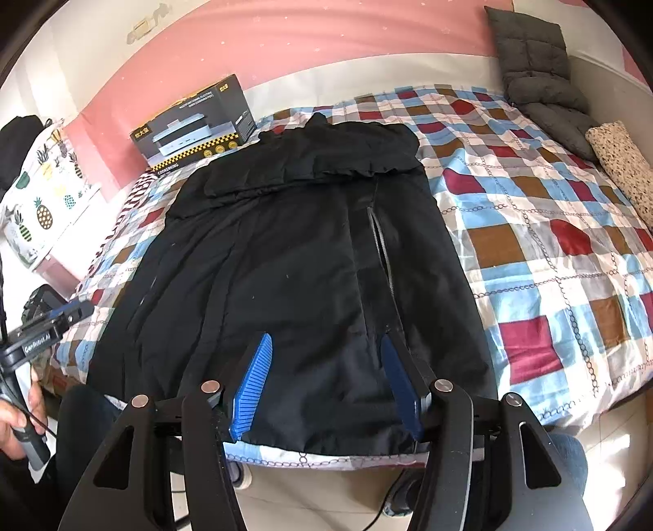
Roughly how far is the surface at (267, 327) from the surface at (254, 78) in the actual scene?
36.5 in
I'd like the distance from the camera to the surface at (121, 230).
23.6 in
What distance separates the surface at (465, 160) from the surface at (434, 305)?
14.3 in
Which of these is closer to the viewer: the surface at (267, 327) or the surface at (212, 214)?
the surface at (267, 327)
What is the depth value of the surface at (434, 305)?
8.3 in
